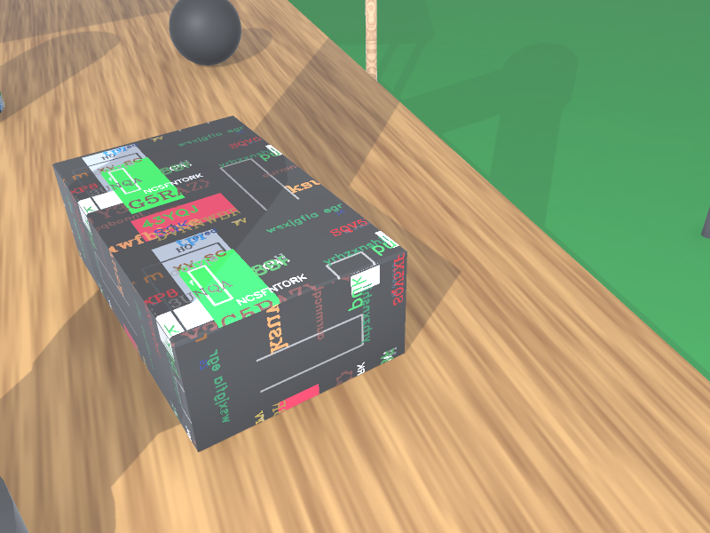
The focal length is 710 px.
### How far is the surface at (325, 205) from me, looking through this camera?
(A) 32 cm
(B) 16 cm
(A)

### How far is the surface at (45, 213) from me, looking through this camera?
(A) 42 cm
(B) 12 cm
(C) 23 cm
(A)

### How far is the box at pixel (233, 273) from me, looking through this camera?
(A) 45 cm
(B) 28 cm
(B)

### How far is the ball at pixel (205, 30) from me, looking through this camera?
(A) 27 cm
(B) 58 cm
(B)

### How far is the surface at (579, 402) from me, looking through this camera?
(A) 62 cm
(B) 14 cm
(C) 129 cm
(D) 29 cm
(D)

### How far is the surface at (346, 317) from me, looking through this camera?
(A) 29 cm
(B) 7 cm
(C) 58 cm
(D) 14 cm
(A)

### closer one? the surface at (40, 419) / the surface at (601, 136)
(A) the surface at (601, 136)
(B) the surface at (40, 419)
(B)

### What is the depth value of the surface at (274, 221)?
(A) 64 cm
(B) 283 cm
(C) 135 cm
(D) 31 cm
(D)

